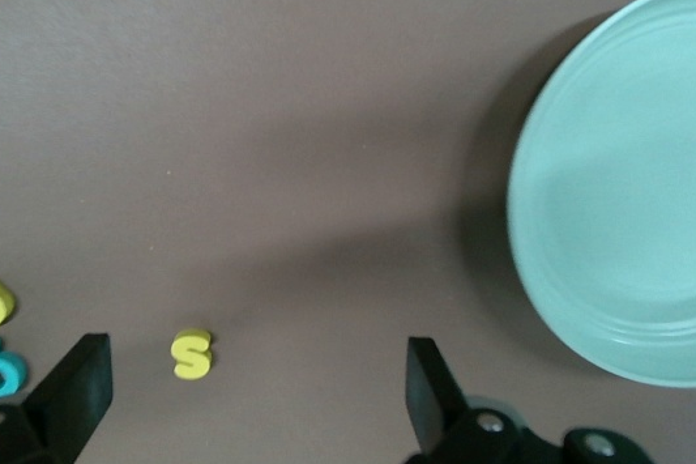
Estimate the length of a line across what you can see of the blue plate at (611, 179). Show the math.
Real size ≈ 16.8 cm
Opposite edges: (609, 18), (609, 370)
Apparent size = 370 − 18 = 352 px
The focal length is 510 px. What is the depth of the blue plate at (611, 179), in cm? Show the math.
Depth = focal length × real size ÷ apparent size = 510 × 16.8 ÷ 352 = 24.3 cm
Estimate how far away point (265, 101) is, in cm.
24.7
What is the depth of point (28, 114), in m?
0.246
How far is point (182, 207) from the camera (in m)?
0.255
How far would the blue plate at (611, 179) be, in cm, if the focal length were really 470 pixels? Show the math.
Depth = focal length × real size ÷ apparent size = 470 × 16.8 ÷ 352 = 22.4 cm
